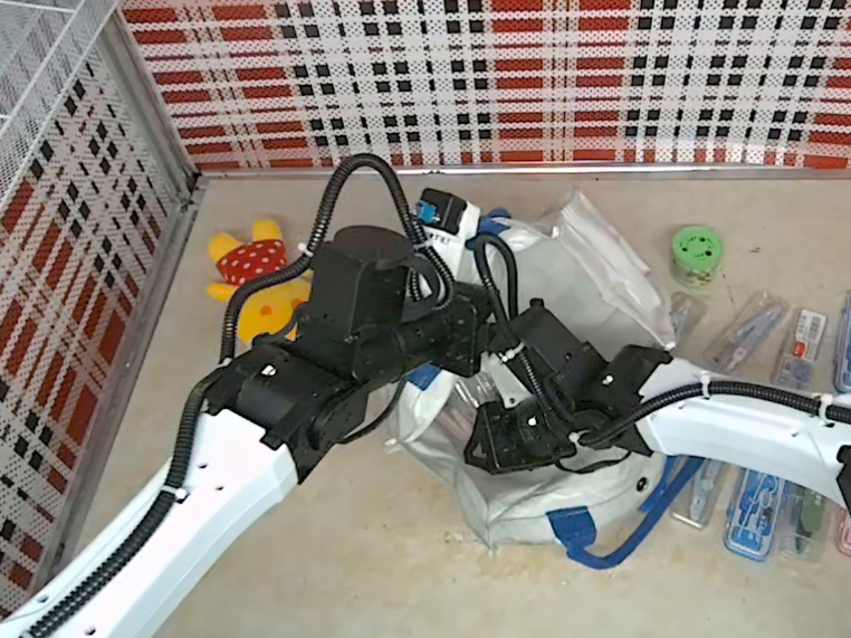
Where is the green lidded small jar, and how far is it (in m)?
(697, 249), 1.083 m
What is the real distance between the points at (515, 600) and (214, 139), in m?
0.80
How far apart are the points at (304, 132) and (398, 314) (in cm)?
72.4
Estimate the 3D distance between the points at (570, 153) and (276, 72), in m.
0.45
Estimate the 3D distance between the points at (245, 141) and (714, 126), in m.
0.71
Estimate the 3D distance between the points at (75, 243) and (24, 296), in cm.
11.6
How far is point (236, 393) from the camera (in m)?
0.52
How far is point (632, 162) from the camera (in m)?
1.29
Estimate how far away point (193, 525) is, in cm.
46.1
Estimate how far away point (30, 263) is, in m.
0.91
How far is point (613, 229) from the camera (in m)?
0.91
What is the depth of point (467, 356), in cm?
66.1
